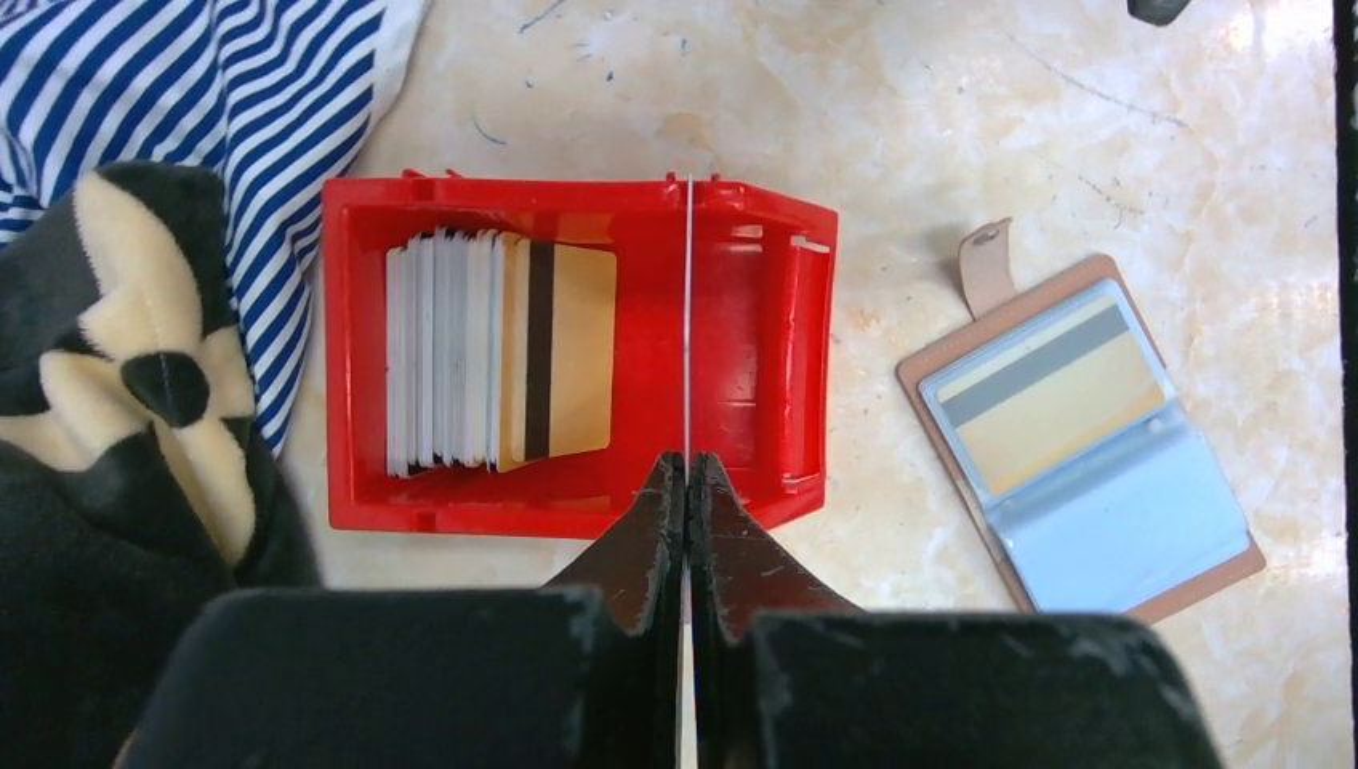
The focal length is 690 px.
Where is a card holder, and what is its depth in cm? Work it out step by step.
Position in the image: (1072, 447)
Opposite edges: (956, 484), (1167, 375)
Apparent span = √((1167 − 956)² + (484 − 375)²) = 237 px
True span ≈ 10.0 cm
Distance = focal length × true span ÷ apparent span = 690 × 10.0 ÷ 237 = 29.1 cm
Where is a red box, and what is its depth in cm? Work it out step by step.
Position in the image: (761, 380)
Opposite edges: (326, 354), (682, 356)
Apparent span = √((682 − 326)² + (356 − 354)²) = 356 px
True span ≈ 13.9 cm
Distance = focal length × true span ÷ apparent span = 690 × 13.9 ÷ 356 = 26.9 cm
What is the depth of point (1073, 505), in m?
0.300
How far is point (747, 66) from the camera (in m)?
0.294
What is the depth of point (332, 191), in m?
0.226
